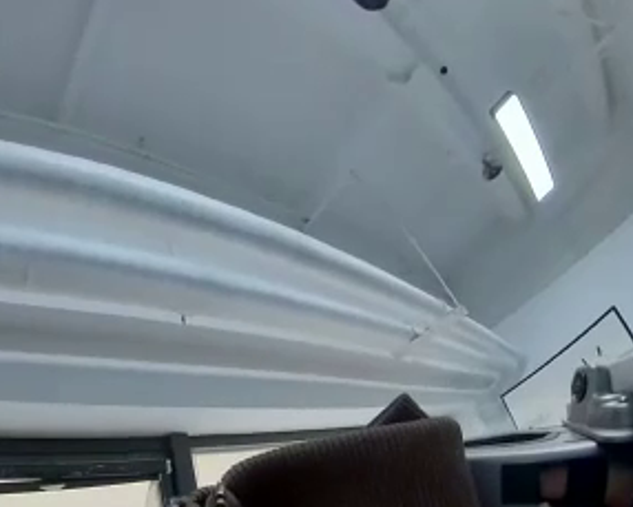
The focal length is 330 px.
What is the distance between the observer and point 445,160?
273.3cm

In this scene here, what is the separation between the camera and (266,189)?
2.284 meters

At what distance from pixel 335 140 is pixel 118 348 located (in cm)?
186.2

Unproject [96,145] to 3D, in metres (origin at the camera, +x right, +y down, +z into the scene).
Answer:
(-1.031, -0.621, 1.496)

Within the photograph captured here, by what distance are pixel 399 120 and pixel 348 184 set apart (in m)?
0.539

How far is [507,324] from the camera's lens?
130.20 inches

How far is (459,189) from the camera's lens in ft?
9.840

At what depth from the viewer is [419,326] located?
1.697 m

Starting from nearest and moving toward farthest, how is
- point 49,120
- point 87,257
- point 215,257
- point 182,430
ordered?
point 87,257, point 215,257, point 182,430, point 49,120

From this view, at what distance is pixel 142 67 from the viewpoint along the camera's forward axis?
1.544 m

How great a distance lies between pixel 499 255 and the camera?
3586mm

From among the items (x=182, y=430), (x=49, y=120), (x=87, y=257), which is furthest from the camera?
(x=49, y=120)

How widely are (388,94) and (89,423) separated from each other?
236.5cm

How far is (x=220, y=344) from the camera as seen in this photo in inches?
46.92

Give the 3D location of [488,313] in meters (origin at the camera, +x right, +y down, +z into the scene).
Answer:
(1.761, 0.508, 3.481)

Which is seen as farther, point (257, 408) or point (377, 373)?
point (377, 373)

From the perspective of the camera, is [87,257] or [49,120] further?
[49,120]

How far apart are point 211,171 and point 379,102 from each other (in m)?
1.111

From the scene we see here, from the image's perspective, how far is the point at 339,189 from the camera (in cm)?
250.9

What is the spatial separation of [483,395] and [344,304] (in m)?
2.399

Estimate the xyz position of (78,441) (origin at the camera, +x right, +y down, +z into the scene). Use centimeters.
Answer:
(-75.3, 57.9, 76.9)

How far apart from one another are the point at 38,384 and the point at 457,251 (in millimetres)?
3664

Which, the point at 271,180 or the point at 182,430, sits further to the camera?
the point at 271,180
